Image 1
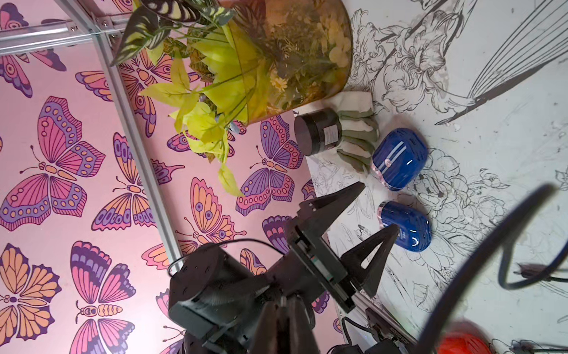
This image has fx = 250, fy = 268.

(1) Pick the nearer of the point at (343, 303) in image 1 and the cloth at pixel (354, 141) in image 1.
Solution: Going with the point at (343, 303) in image 1.
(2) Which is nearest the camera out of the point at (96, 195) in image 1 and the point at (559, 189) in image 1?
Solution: I'd say the point at (559, 189) in image 1.
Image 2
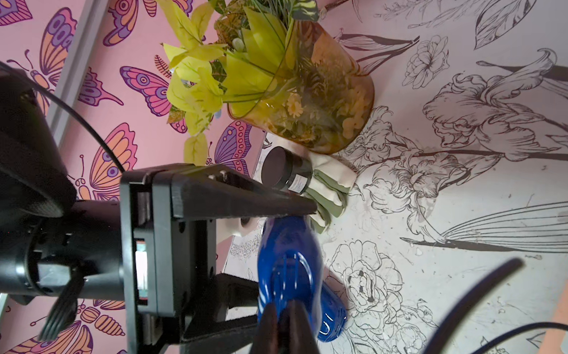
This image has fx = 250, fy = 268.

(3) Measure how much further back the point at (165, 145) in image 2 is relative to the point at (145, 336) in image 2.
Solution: It's 44.5 centimetres deeper.
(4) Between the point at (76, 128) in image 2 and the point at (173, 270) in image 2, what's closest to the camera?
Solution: The closer one is the point at (173, 270) in image 2.
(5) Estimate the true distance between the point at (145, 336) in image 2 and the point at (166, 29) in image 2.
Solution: roughly 59.8 centimetres
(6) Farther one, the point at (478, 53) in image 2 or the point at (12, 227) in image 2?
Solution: The more distant is the point at (478, 53) in image 2.
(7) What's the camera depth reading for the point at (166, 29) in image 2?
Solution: Roughly 54.7 centimetres from the viewpoint.
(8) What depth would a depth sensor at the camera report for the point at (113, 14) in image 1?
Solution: Depth: 56.5 centimetres.
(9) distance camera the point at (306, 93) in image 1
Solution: That's 36.8 centimetres.
